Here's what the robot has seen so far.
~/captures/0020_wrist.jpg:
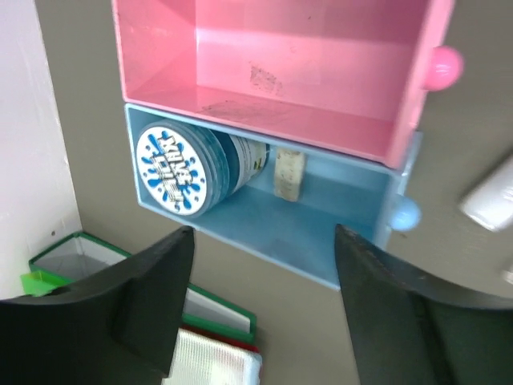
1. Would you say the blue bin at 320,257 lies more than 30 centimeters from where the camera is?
No.
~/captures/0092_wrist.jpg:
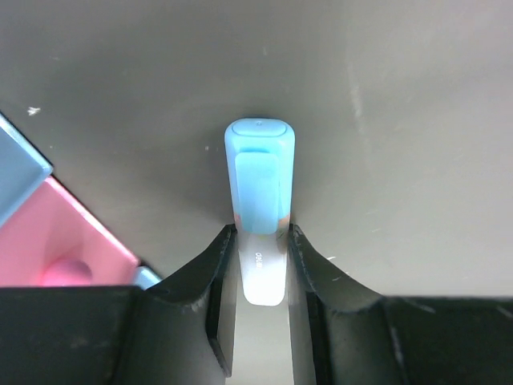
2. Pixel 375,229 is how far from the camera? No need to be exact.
15 centimeters.
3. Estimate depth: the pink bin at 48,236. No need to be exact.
14 centimeters.
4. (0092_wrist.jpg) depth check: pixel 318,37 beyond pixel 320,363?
Yes.
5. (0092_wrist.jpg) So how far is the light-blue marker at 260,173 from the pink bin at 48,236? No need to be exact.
10 centimeters.
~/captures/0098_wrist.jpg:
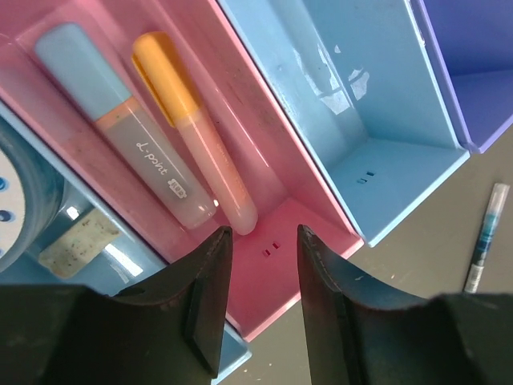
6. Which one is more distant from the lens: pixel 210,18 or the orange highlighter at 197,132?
The orange highlighter at 197,132.
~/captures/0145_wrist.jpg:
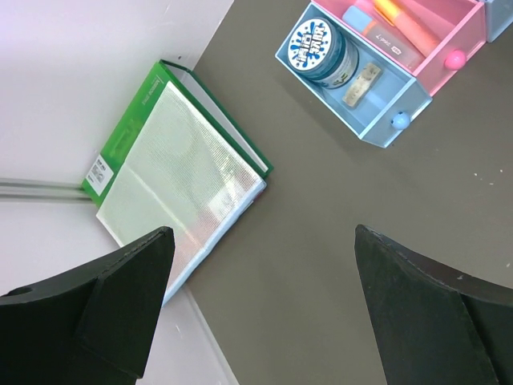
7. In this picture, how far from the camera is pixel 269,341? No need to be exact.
46 centimeters.
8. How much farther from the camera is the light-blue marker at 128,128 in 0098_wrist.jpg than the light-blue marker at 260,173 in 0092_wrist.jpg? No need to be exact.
5 centimeters.
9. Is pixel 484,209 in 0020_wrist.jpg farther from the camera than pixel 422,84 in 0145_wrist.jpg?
No.
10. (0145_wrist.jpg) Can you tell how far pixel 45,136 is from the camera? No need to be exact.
54 centimeters.
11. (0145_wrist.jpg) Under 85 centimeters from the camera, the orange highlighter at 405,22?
Yes.
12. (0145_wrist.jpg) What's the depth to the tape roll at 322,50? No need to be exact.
35 centimeters.
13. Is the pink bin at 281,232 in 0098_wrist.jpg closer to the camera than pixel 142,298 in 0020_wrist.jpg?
No.
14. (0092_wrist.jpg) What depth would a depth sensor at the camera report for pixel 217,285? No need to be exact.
8 centimeters.
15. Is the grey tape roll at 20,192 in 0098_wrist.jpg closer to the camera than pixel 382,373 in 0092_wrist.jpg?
No.
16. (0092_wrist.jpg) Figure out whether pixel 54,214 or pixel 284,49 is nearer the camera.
Pixel 284,49.
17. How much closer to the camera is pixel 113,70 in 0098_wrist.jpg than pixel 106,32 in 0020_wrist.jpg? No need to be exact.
13 centimeters.
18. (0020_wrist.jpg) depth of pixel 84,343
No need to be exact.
6 centimeters.
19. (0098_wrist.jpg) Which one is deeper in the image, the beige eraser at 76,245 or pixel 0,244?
The beige eraser at 76,245.
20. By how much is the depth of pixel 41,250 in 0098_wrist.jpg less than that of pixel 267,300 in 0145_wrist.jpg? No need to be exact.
30 centimeters.
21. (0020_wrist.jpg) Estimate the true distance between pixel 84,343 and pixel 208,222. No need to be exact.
14 centimeters.
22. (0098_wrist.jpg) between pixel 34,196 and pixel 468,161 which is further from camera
Pixel 468,161.
